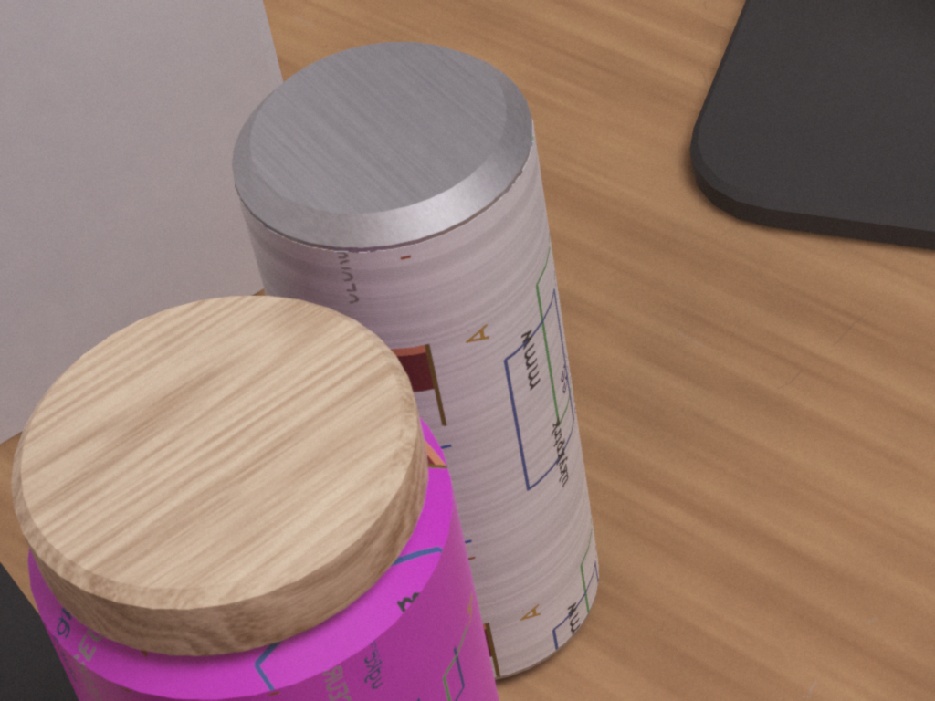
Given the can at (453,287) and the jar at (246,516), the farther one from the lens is the can.
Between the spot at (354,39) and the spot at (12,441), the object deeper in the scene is the spot at (354,39).
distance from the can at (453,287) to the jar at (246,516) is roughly 7.9 centimetres
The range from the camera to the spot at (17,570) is 49.5 centimetres.
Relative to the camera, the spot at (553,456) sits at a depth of 41.9 centimetres.
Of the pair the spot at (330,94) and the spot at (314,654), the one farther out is the spot at (330,94).
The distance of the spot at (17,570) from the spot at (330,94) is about 16.5 centimetres.
